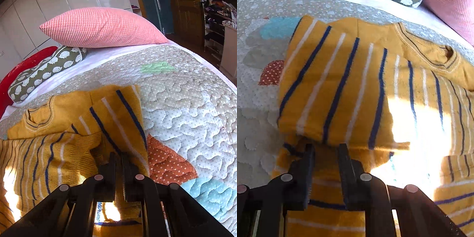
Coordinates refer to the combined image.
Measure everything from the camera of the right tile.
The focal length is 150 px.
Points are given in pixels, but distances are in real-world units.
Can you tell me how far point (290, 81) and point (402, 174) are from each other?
13.7 centimetres

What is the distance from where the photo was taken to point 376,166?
0.131 m

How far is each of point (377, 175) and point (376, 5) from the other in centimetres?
36.6

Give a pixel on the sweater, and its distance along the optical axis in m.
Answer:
(352, 90), 0.134 m

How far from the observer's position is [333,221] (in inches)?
4.14

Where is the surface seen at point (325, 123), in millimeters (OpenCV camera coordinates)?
(-23, 4, 116)

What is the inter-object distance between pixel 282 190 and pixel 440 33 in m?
0.489

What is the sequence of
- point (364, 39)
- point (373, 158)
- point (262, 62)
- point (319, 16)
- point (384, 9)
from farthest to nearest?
point (384, 9)
point (319, 16)
point (364, 39)
point (262, 62)
point (373, 158)

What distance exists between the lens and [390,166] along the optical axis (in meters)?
0.135

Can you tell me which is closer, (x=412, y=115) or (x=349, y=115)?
(x=349, y=115)

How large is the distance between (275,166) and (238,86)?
10.4 centimetres

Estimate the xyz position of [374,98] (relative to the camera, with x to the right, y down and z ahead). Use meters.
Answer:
(0.018, -0.018, 0.139)

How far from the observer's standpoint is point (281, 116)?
0.110 meters

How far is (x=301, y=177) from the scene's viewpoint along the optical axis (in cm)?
7.7

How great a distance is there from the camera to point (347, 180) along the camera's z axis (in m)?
0.079

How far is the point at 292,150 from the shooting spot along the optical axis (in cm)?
11.5

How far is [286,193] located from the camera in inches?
2.60

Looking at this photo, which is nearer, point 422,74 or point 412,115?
point 412,115
